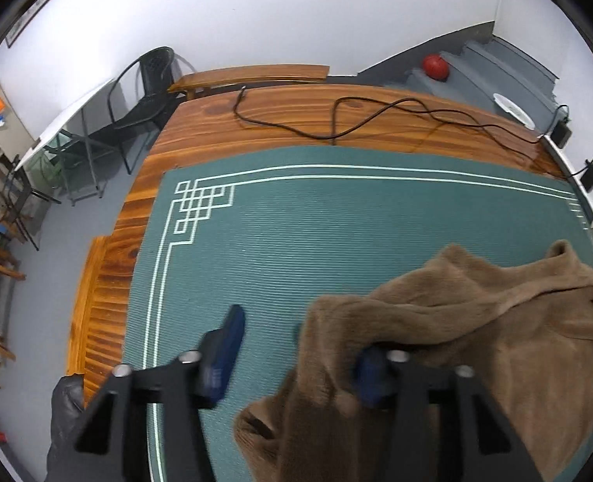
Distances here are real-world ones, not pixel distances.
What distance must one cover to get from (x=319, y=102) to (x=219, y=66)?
4.637 ft

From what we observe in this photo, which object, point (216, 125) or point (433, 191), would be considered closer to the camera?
point (433, 191)

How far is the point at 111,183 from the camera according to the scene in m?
1.388

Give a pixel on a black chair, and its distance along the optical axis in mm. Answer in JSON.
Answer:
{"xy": [142, 88], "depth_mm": 1220}

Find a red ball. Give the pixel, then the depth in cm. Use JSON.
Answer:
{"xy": [435, 66], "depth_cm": 107.6}

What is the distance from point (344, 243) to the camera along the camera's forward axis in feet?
0.673

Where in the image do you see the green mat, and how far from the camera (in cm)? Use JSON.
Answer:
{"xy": [298, 225], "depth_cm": 21.6}

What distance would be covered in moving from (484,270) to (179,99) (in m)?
1.720

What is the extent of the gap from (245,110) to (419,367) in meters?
0.385

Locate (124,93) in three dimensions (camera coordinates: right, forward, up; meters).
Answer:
(-1.298, 1.200, 1.144)

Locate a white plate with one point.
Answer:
(514, 110)

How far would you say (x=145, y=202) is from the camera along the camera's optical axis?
254 mm

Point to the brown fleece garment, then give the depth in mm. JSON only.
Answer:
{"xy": [473, 327], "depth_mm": 103}

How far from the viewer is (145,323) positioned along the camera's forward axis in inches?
7.12

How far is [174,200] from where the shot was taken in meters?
0.244

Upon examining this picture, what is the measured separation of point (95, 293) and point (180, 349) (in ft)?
0.471

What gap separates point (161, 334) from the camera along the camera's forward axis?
176 millimetres

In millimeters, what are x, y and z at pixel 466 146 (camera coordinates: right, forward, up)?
(262, 278, 148)

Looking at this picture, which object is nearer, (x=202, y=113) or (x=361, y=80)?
(x=202, y=113)

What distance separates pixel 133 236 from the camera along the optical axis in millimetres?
231

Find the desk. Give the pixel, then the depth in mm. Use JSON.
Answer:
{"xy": [282, 108], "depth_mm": 325}

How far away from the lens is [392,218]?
21.4 cm

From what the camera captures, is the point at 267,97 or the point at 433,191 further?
the point at 267,97
